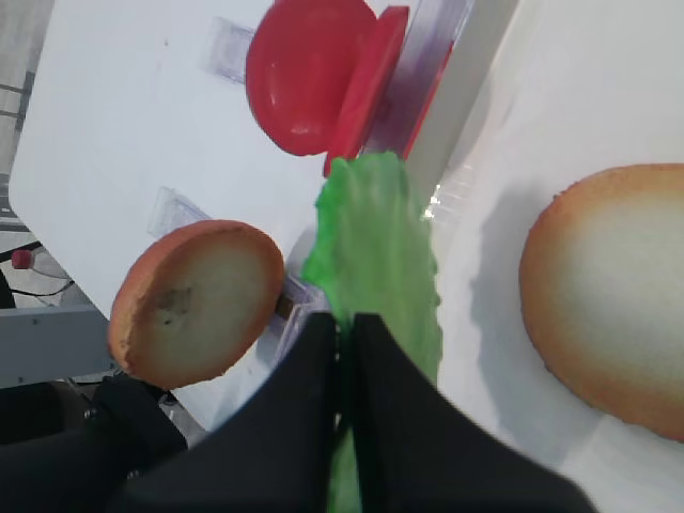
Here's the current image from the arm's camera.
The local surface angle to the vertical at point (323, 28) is 23°.
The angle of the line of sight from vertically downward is 37°.
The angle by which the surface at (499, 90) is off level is 0°.
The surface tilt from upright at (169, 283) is 3°.
